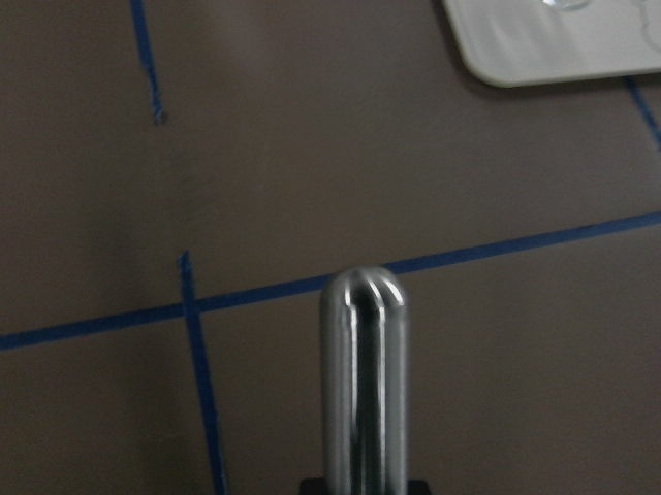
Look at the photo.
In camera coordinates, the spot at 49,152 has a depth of 35 cm.
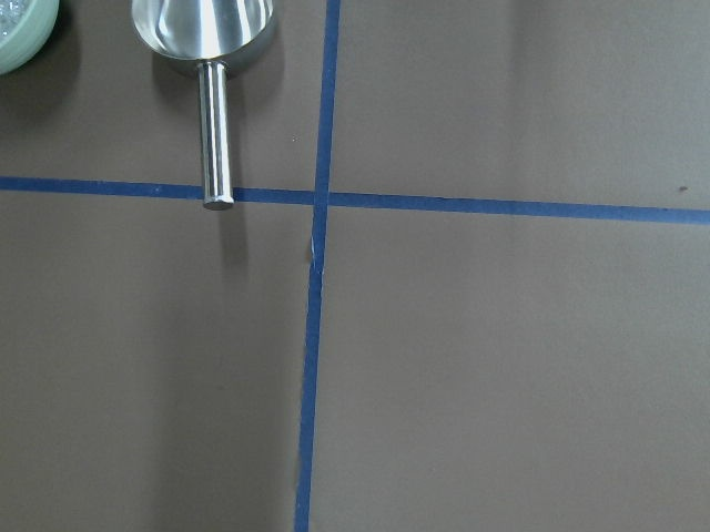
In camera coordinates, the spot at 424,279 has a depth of 36 cm.
